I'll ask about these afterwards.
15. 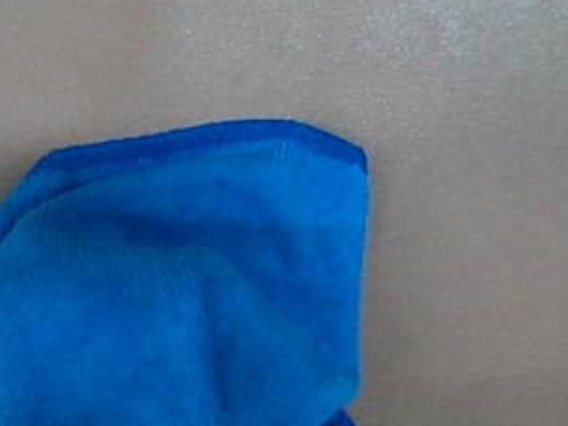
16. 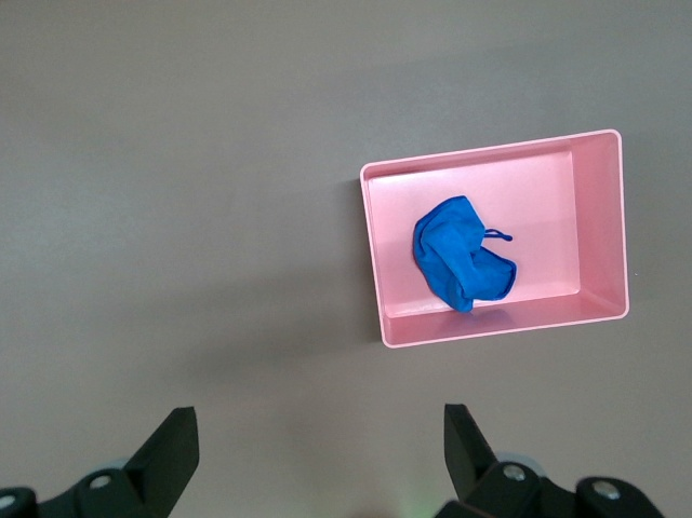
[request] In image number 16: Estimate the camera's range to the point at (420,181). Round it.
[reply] approximately 62 centimeters
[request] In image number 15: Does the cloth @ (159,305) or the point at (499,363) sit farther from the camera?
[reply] the point at (499,363)
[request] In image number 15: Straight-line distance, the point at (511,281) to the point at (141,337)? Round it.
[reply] approximately 10 centimeters
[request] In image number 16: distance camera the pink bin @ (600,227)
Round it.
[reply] approximately 57 centimeters
